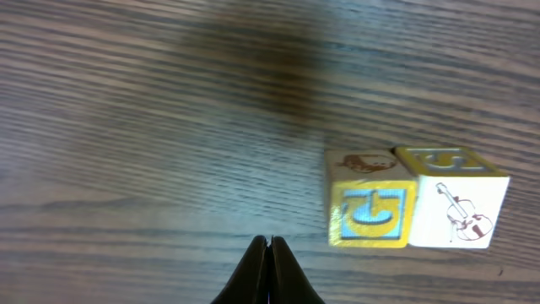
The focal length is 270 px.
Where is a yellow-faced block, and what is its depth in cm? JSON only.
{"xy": [369, 182], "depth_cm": 9.6}
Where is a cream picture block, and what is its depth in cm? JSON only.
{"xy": [461, 182], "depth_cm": 9.3}
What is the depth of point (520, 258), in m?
0.14
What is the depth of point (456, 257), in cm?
14.0
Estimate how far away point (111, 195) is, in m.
0.15
